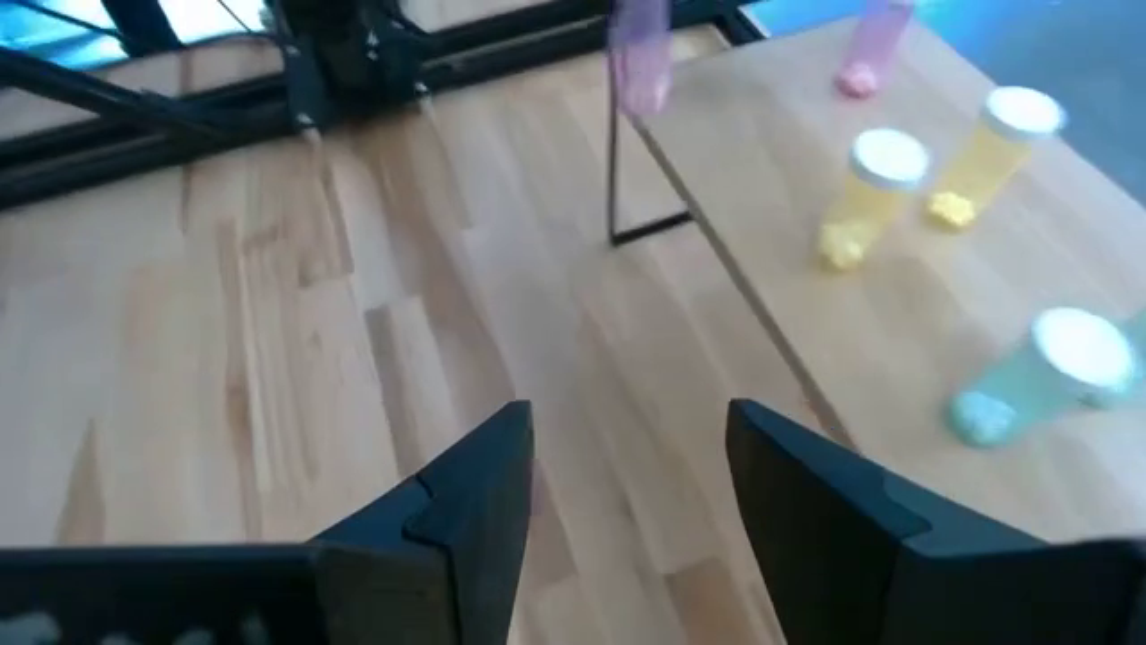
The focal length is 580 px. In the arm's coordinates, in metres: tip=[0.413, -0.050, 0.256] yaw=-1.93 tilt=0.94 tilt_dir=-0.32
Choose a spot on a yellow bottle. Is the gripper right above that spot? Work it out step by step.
Yellow bottle: pixel (1025, 117)
Where the gripper would land: (627, 609)
Offset right in the picture: about 0.159 m
Offset up in the picture: about 0.145 m
Picture right, in the arm's axes = (cos(yaw), sin(yaw)) = (cos(-1.93), sin(-1.93)) = (-0.352, -0.936)
Picture up, in the arm's axes = (-sin(yaw), cos(yaw)) = (0.936, -0.352)
Move = offset right * picture right + offset up * picture up = 0.159 * (-0.352, -0.936) + 0.145 * (0.936, -0.352) = (0.080, -0.200) m
New position = tip + move = (0.413, -0.050) + (0.080, -0.200) = (0.493, -0.250) m
Length of the move = sqrt(0.080^2 + (-0.200)^2) = 0.215 m
Lined up (within 0.02 m)? 0.215 >= 0.02, so no
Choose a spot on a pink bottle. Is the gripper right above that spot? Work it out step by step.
Pink bottle: pixel (638, 29)
Where the gripper would land: (627, 609)
Offset right in the picture: about 0.011 m
Offset up in the picture: about 0.196 m
Picture right, in the arm's axes = (cos(yaw), sin(yaw)) = (cos(-1.93), sin(-1.93)) = (-0.352, -0.936)
Picture up, in the arm's axes = (-sin(yaw), cos(yaw)) = (0.936, -0.352)
Move = offset right * picture right + offset up * picture up = 0.011 * (-0.352, -0.936) + 0.196 * (0.936, -0.352) = (0.180, -0.079) m
New position = tip + move = (0.413, -0.050) + (0.180, -0.079) = (0.593, -0.129) m
Length of the move = sqrt(0.180^2 + (-0.079)^2) = 0.197 m
Lined up (within 0.02 m)? 0.197 >= 0.02, so no
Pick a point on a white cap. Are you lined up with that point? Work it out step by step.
White cap: pixel (889, 153)
Where the gripper would land: (627, 609)
Offset right in the picture: about 0.102 m
Offset up in the picture: about 0.128 m
Picture right, in the arm's axes = (cos(yaw), sin(yaw)) = (cos(-1.93), sin(-1.93)) = (-0.352, -0.936)
Picture up, in the arm's axes = (-sin(yaw), cos(yaw)) = (0.936, -0.352)
Move = offset right * picture right + offset up * picture up = 0.102 * (-0.352, -0.936) + 0.128 * (0.936, -0.352) = (0.084, -0.141) m
New position = tip + move = (0.413, -0.050) + (0.084, -0.141) = (0.497, -0.191) m
Length of the move = sqrt(0.084^2 + (-0.141)^2) = 0.164 m
Lined up (within 0.02 m)? 0.164 >= 0.02, so no
